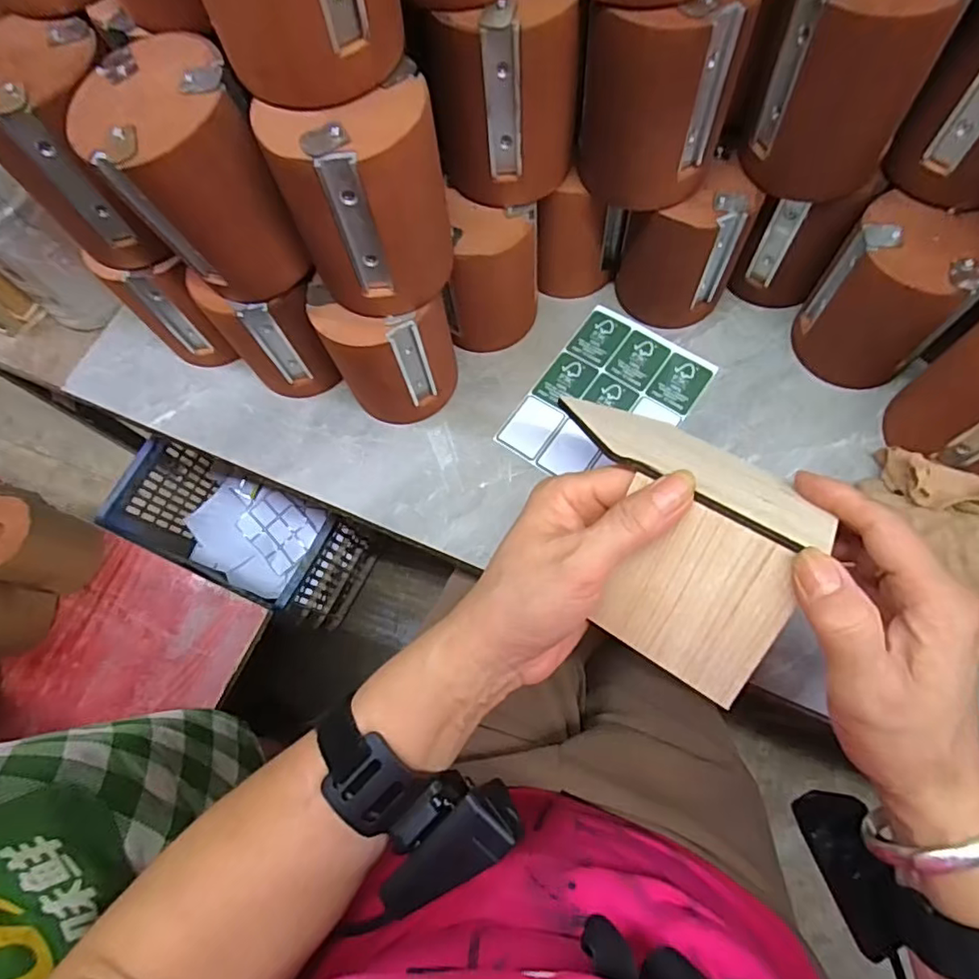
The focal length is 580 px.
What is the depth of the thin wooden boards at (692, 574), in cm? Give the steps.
Endpoints: (558, 402), (795, 558)
Actual size ≈ 15.0 cm
Size in the image = √((795 − 558)² + (558 − 402)²) = 284 px
Distance = focal length × actual size / size in the image = 580 × 15.0 / 284 = 30.6 cm
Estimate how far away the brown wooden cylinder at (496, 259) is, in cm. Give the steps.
Endpoints: (491, 207), (491, 353)
Actual size ≈ 10.0 cm
Size in the image = 353 − 207 = 146 px
Distance = focal length × actual size / size in the image = 580 × 10.0 / 146 = 39.7 cm
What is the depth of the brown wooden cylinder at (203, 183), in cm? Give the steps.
Endpoints: (133, 41), (263, 301)
Actual size ≈ 15.2 cm
Size in the image = √((263 − 133)² + (301 − 41)²) = 291 px
Distance = focal length × actual size / size in the image = 580 × 15.2 / 291 = 30.3 cm
